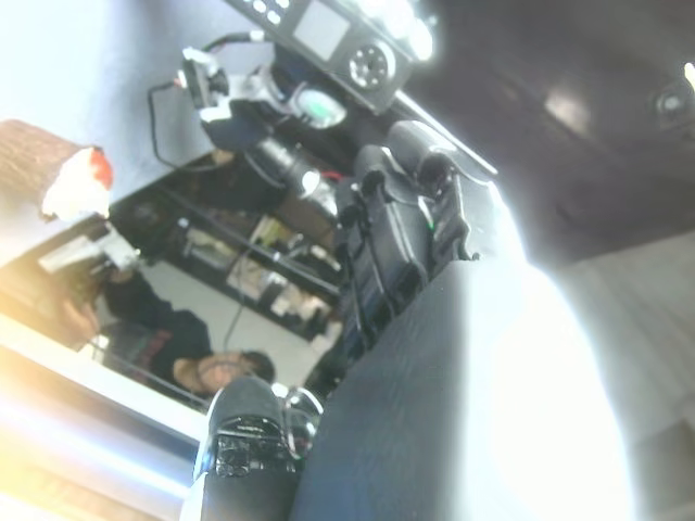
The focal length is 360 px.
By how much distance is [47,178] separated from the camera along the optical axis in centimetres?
22.3
